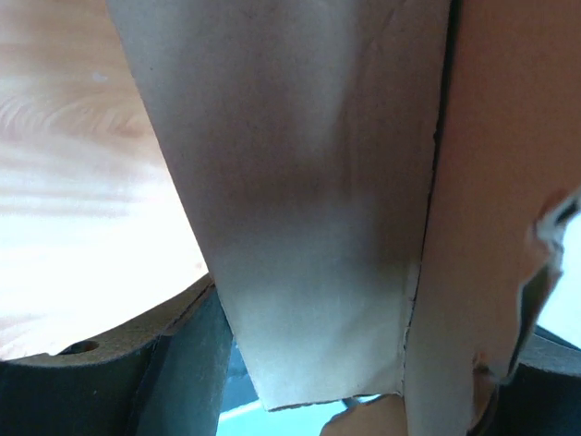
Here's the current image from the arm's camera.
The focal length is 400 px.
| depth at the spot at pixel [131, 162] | 24.9 cm |
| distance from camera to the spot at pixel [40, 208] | 23.4 cm |
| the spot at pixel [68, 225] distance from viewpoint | 24.8 cm |
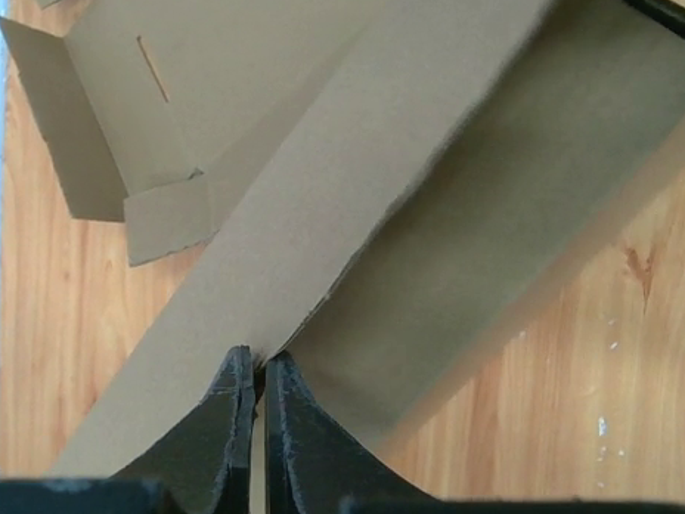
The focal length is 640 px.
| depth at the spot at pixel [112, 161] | 45.9 cm |
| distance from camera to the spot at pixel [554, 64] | 13.7 cm |
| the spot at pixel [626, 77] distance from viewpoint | 13.4 cm |
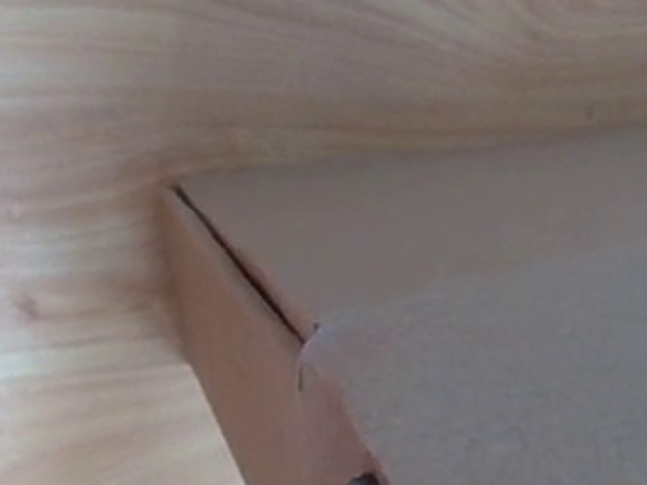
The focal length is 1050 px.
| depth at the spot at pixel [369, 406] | 15.6 cm |
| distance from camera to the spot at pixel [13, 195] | 33.0 cm |
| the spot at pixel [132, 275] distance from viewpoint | 34.2 cm |
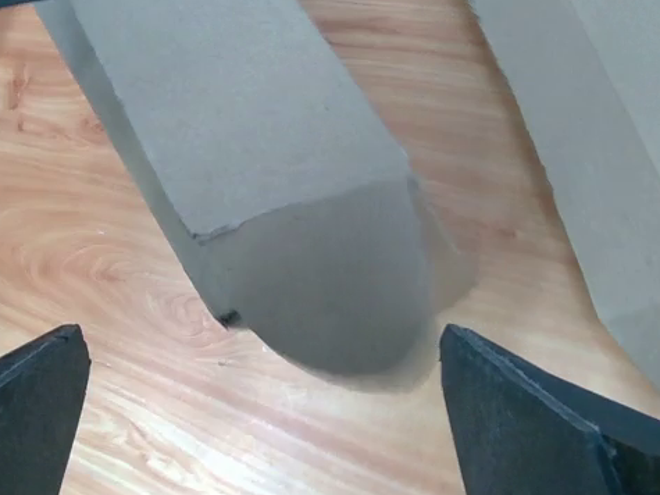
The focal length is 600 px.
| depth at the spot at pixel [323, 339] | 14.5 cm |
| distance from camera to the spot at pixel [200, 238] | 12.4 cm |
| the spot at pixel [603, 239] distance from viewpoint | 29.7 cm |
